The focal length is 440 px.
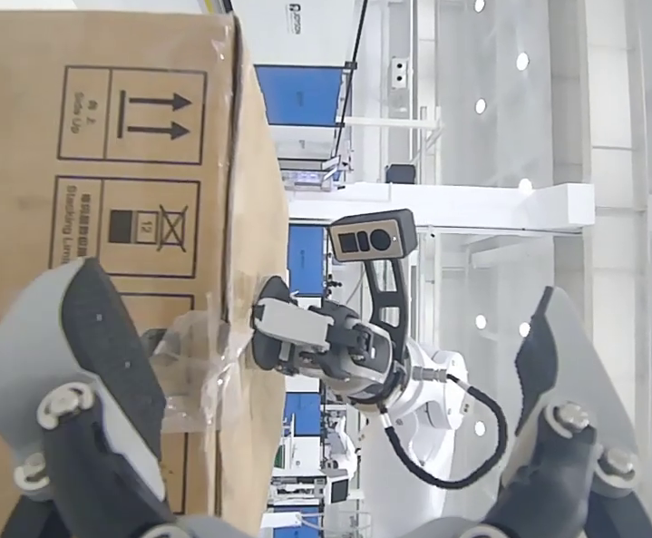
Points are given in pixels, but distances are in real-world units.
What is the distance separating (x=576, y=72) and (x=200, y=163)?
623.3 centimetres

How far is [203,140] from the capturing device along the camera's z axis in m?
0.12

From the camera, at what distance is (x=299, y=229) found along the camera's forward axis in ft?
21.10

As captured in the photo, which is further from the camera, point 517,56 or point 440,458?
point 517,56

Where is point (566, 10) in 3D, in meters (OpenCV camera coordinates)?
(2.935, -3.172, 5.145)

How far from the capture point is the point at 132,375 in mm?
88

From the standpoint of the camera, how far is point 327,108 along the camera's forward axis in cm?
453.4

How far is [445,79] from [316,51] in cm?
342.4

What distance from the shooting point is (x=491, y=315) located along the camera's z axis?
6.53 m

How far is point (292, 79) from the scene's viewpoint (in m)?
3.98

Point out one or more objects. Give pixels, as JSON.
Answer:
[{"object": "tape", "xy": [194, 364]}]

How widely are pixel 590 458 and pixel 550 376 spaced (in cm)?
2.4

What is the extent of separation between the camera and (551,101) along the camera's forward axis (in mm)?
5476

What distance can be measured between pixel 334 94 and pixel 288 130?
78.6 centimetres

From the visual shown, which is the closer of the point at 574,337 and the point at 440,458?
the point at 574,337

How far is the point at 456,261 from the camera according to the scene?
268.49 inches

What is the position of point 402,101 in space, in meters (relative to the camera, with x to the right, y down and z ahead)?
(1.126, -2.478, 6.374)

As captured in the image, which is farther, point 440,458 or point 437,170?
point 437,170
